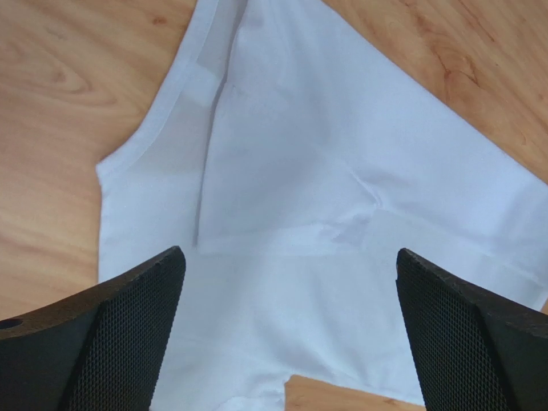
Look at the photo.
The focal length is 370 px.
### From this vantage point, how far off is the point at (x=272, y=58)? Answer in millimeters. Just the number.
293

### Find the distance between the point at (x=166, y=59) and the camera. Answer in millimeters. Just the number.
269

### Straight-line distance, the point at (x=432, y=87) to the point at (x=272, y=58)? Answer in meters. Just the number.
0.167

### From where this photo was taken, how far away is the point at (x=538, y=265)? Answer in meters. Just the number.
0.485

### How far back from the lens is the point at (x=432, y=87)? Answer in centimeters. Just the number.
35.2

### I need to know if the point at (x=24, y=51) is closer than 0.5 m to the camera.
Yes

